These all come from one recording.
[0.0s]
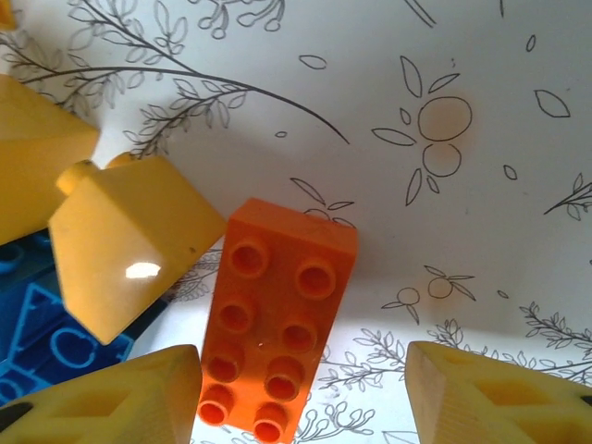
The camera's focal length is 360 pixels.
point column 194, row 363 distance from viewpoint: 8.9 cm
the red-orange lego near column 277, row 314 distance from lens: 9.2 cm
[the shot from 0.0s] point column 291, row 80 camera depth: 9.2 cm
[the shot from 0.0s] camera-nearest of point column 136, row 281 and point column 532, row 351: Point column 136, row 281
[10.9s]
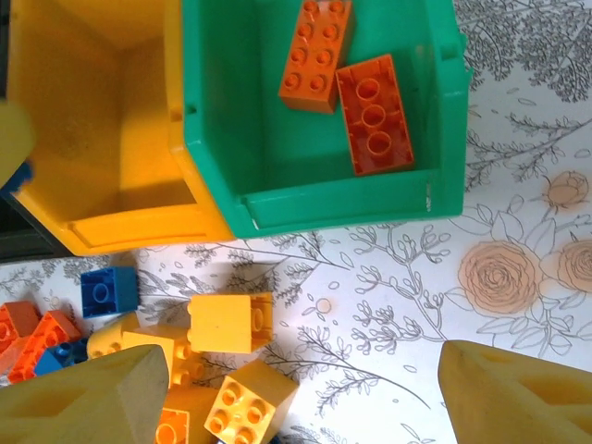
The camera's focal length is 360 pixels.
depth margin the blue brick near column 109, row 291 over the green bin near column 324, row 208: 6.0 cm
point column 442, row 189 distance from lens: 16.4 cm
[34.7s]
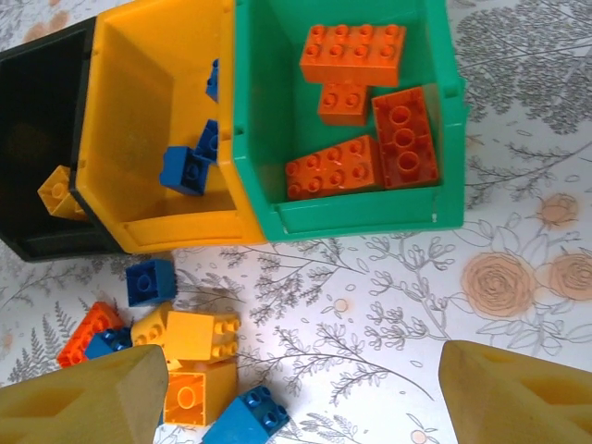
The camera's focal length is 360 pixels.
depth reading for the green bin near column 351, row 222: 21.6 cm
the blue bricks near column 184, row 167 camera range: 27.4 cm
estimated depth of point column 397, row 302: 23.4 cm
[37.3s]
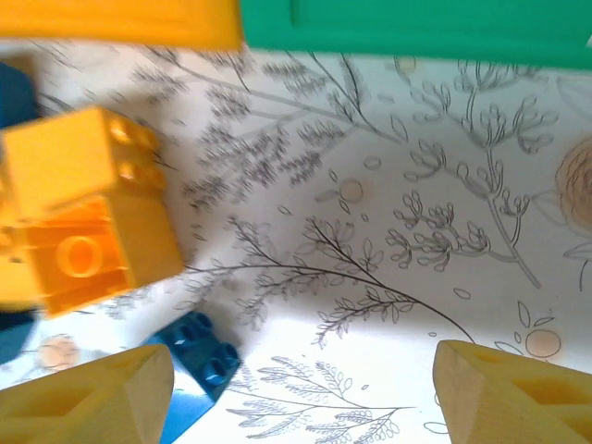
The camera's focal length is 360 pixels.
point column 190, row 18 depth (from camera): 11.4 cm
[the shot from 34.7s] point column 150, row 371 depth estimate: 8.5 cm
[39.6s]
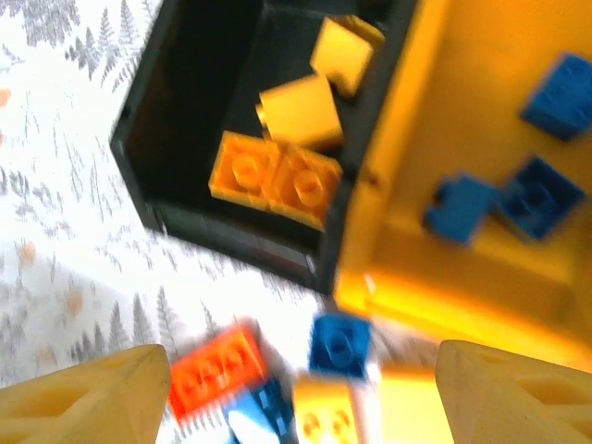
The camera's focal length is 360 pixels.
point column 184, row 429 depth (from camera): 22.9 cm
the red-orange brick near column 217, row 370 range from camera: 21.4 cm
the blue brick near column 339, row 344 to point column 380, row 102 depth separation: 5.0 cm
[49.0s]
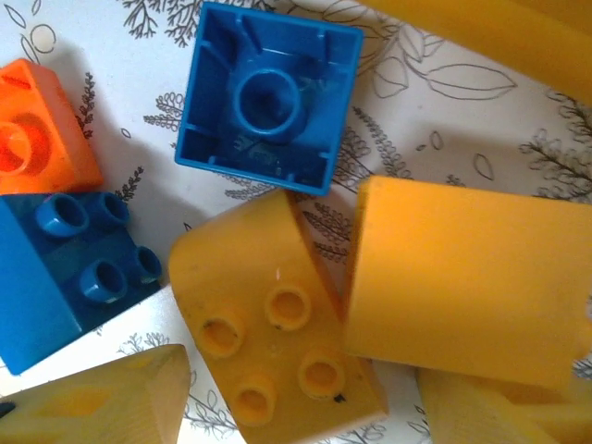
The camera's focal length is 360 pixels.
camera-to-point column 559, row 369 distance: 6.0 cm
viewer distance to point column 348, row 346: 6.3 cm
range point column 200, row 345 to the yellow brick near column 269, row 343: 1.5 cm
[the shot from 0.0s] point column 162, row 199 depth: 8.9 cm
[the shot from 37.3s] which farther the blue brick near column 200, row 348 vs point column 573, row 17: The blue brick near column 200, row 348
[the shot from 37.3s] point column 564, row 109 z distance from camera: 13.6 cm
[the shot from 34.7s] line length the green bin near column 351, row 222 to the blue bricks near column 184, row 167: 13.8 cm
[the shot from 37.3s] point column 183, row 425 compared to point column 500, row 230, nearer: Point column 183, row 425
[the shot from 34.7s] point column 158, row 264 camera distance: 28.0 cm
